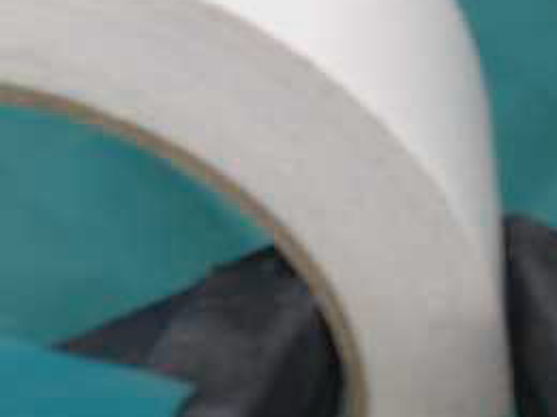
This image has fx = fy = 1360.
Estimate the distance between the camera and point <478, 208>. A rough figure will do. Answer: Roughly 12 centimetres.
What is the distance between point <67, 193> and point <478, 208>, measured point to point? A rough figure will do. Answer: Roughly 35 centimetres.
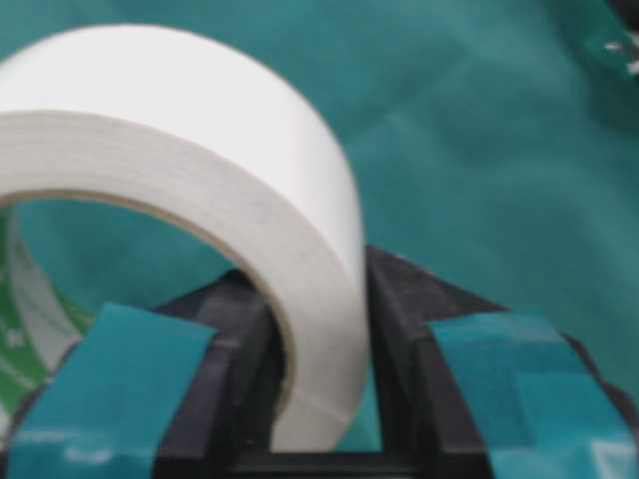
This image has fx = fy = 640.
Estimate the distance between the camera and point <57, 81>. A rough figure will do. Answer: Roughly 10 centimetres.
What is the distance between point <346, 83> and point <246, 110>, measured point to point? A rough figure will do. Answer: Roughly 27 centimetres.
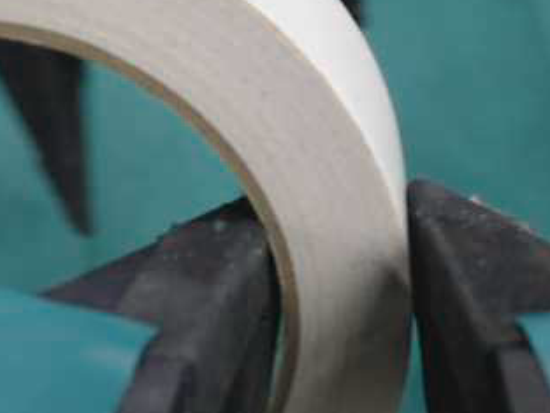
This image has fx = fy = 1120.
Estimate the distance between the camera and point <464, 252>. A rough figure will do. Answer: Roughly 12 centimetres.
What is the distance between point <464, 252> and point <543, 183>, measured point to point? A rough figure will do. Answer: Roughly 43 centimetres.
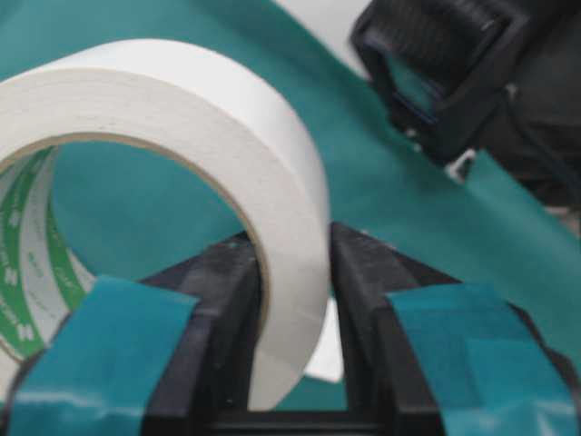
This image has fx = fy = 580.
Estimate the distance between the camera and point <196, 242>. A rough figure will do. Answer: Roughly 43 centimetres.
What is the distance between point <164, 197> and point <196, 242>, measured point to point? A rough figure will do. Answer: Roughly 4 centimetres.
